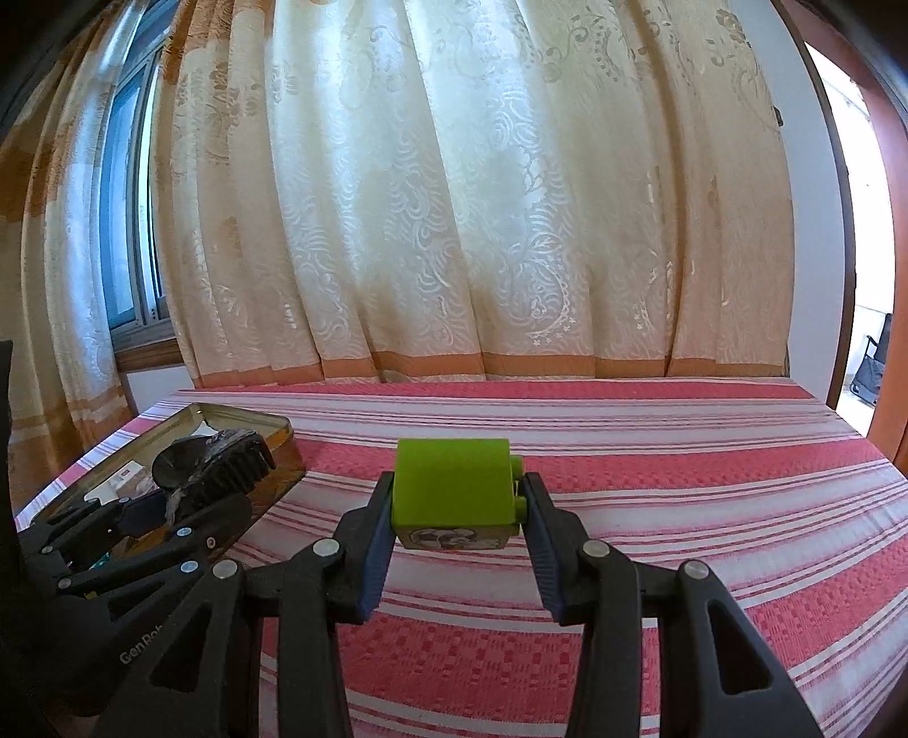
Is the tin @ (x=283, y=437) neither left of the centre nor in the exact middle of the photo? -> No.
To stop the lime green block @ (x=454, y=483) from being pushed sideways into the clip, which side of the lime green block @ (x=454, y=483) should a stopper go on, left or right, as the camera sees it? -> Left.
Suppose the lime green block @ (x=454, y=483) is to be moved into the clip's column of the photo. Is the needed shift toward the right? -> No.
